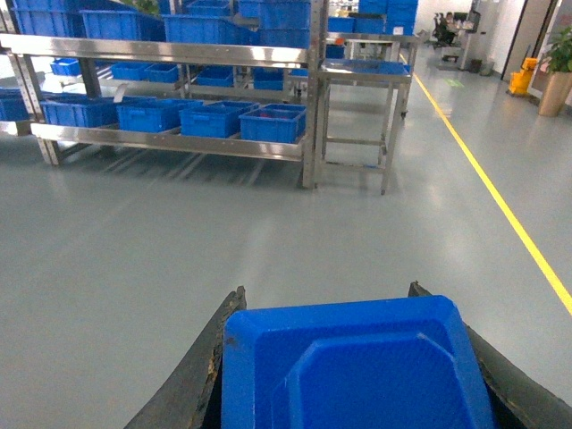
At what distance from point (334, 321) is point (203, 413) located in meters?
0.027

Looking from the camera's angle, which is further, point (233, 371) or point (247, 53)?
point (247, 53)

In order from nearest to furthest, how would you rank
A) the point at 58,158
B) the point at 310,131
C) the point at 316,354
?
1. the point at 316,354
2. the point at 310,131
3. the point at 58,158

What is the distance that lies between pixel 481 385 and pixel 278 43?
261.3 cm

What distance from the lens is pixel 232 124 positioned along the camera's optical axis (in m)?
2.390

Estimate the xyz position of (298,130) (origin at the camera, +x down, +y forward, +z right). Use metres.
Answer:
(-0.614, 2.384, 0.035)

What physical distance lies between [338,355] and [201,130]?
95.58 inches

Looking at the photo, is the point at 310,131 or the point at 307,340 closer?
the point at 307,340

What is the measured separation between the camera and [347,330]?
64 mm

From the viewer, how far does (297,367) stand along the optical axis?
0.199 feet

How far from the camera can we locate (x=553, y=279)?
174.1 centimetres

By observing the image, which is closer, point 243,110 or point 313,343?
point 313,343

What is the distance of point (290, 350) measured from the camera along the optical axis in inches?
2.46

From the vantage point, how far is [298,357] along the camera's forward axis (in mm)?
62

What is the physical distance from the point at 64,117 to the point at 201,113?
93.3 centimetres

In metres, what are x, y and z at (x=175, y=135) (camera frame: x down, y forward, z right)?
(-0.568, 2.313, -0.756)

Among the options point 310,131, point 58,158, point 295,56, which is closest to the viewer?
point 295,56

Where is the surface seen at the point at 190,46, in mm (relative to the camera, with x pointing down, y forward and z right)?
(-996, 2008, -574)

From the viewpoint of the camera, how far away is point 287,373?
0.199ft

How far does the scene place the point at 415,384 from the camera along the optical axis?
62mm

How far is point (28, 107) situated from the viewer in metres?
2.445

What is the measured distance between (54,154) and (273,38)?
1.794 metres

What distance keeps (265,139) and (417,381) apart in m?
2.266
